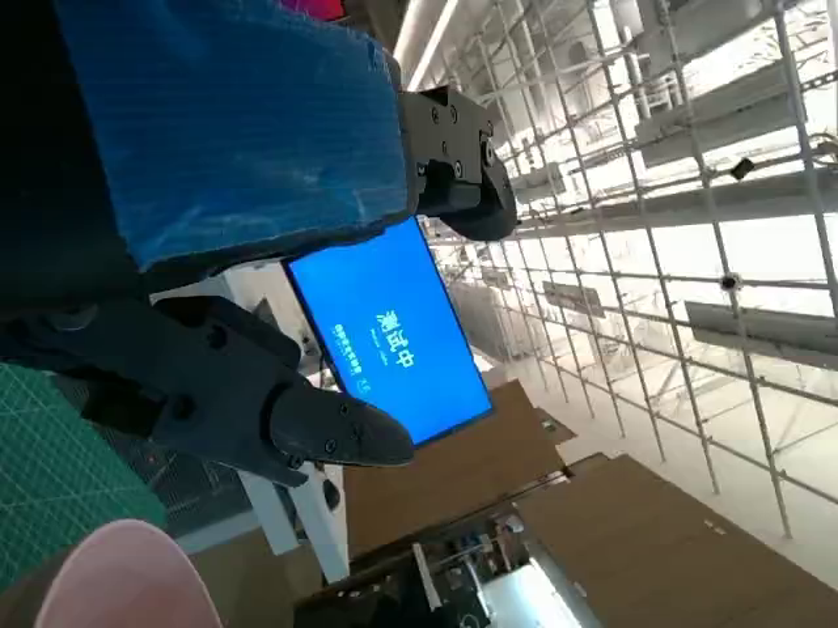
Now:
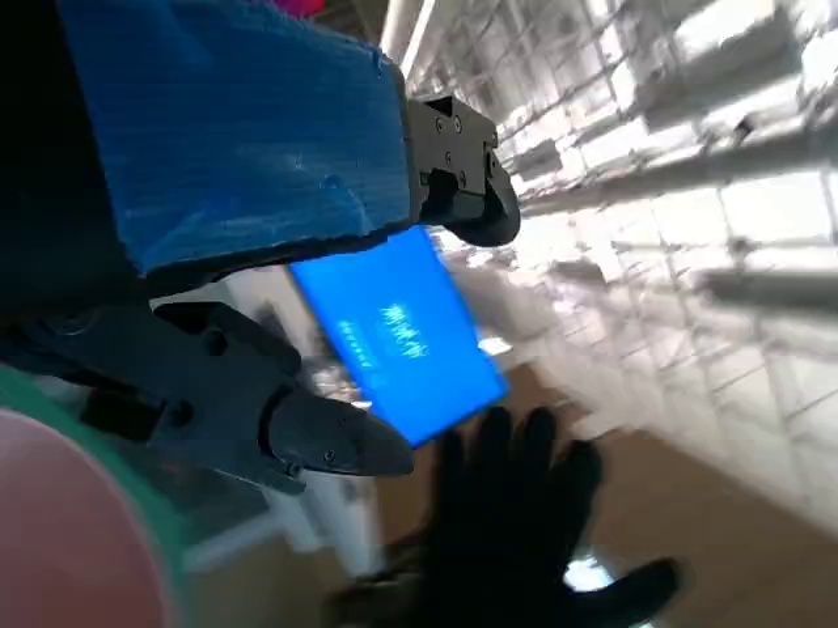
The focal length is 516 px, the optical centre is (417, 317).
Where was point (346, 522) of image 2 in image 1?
[330, 524]
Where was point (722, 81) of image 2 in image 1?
[726, 118]
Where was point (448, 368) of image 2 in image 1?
[440, 379]
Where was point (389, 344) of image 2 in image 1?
[383, 352]
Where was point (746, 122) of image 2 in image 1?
[748, 160]
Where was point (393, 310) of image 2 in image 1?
[389, 318]
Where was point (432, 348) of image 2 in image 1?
[424, 359]
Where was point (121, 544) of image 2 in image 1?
moved
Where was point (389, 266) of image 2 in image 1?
[388, 273]
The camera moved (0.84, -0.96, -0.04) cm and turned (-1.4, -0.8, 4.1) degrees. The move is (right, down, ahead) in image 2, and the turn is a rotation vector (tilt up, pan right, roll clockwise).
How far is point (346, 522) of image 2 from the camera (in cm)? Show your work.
In image 1: (330, 524)
Lens distortion: small
With the camera's turn undone = (330, 524) rotated by (1.4, 0.8, -4.1) degrees = (353, 514)
Shift in y = 514 − 522 = -8 px, too small to triangulate
Estimated depth ≈ 118.7 cm
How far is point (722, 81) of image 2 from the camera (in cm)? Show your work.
In image 1: (726, 118)
Lens distortion: small
With the camera's turn undone = (726, 118) rotated by (1.4, 0.8, -4.1) degrees = (723, 79)
Shift in y = 79 − 81 = -2 px, too small to triangulate
Estimated depth ≈ 256.2 cm
